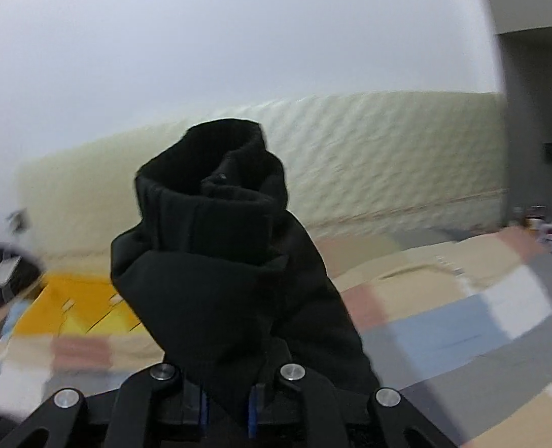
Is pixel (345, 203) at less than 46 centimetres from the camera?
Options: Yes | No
No
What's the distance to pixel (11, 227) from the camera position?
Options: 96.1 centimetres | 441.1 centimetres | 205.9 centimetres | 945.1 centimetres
96.1 centimetres
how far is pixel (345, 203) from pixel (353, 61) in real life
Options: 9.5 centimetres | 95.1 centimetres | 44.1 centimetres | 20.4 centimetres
44.1 centimetres
